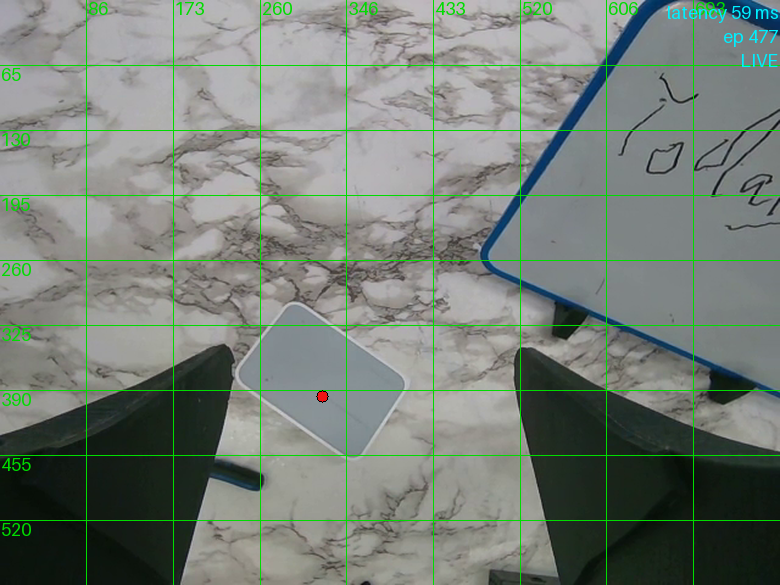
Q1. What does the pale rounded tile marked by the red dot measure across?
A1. approx. 3 in

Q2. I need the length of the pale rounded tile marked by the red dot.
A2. approx. 4 in

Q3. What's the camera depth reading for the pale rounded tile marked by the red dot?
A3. approx. 13 in

